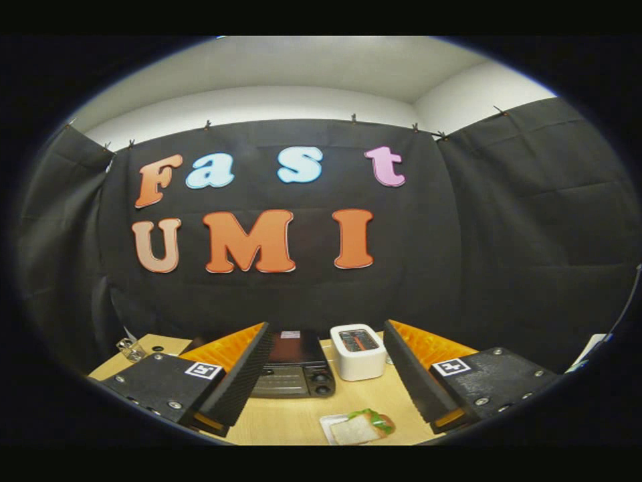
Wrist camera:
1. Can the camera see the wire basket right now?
No.
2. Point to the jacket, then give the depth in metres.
Not visible.
3. Along the viewing direction, how far away is pixel (x=167, y=126)? [metres]
0.925
4. camera to the white pop-up toaster distance pls
[metres]
0.491
5. Can you tell how far pixel (x=351, y=314) is from the camera? [metres]
0.877
